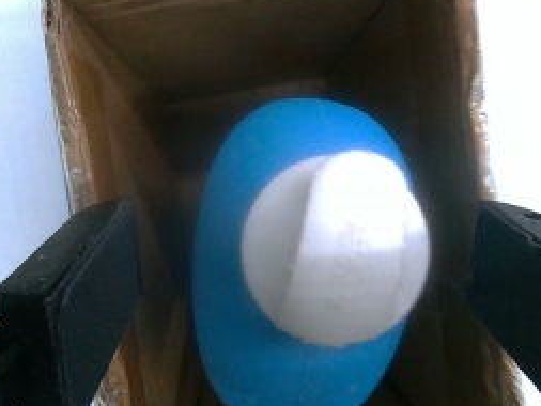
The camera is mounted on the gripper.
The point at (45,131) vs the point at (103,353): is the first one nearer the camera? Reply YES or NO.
NO

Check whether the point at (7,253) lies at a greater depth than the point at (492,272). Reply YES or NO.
YES

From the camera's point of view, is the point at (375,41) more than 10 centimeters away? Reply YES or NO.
YES

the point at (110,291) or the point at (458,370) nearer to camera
The point at (110,291)

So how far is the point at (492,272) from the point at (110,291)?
7.1 centimeters

